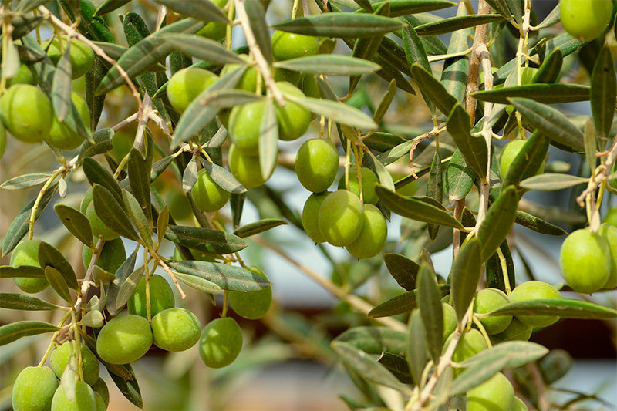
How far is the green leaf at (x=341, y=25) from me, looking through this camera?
342 millimeters, roughly.
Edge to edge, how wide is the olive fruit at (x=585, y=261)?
Something like 19 millimeters.
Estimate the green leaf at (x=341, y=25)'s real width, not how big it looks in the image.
I'd say 9 millimeters.
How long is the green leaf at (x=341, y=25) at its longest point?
around 49 millimeters
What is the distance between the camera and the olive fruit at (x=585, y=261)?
Approximately 331 millimeters.
